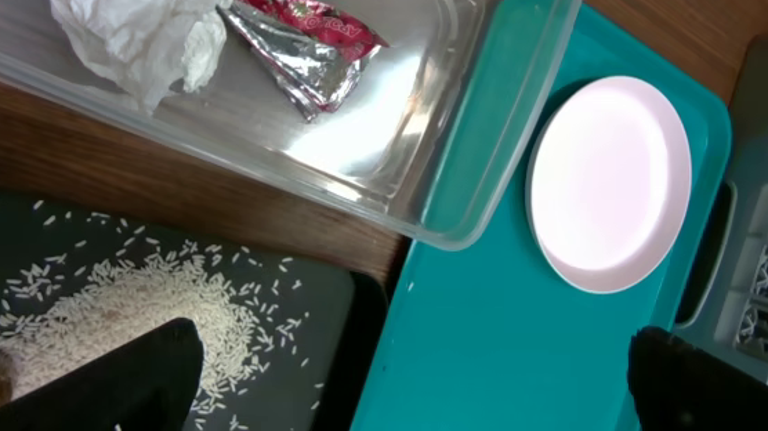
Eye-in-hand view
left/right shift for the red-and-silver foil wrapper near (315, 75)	Left by 61 mm
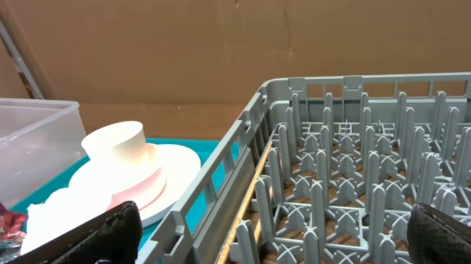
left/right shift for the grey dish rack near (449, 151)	Right by 236 mm
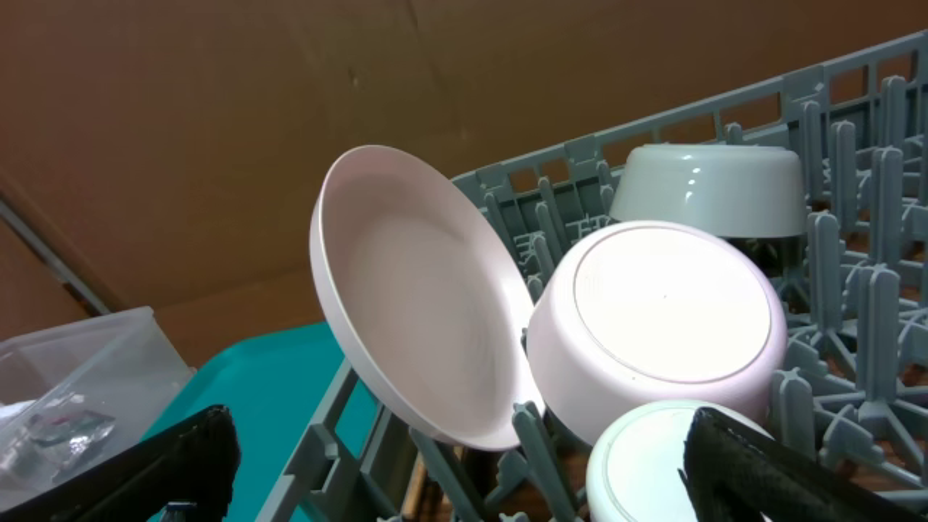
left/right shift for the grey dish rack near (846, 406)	Right by 184 mm
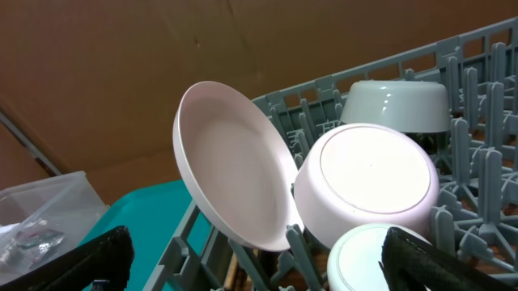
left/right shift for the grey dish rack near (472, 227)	Right by 184 mm
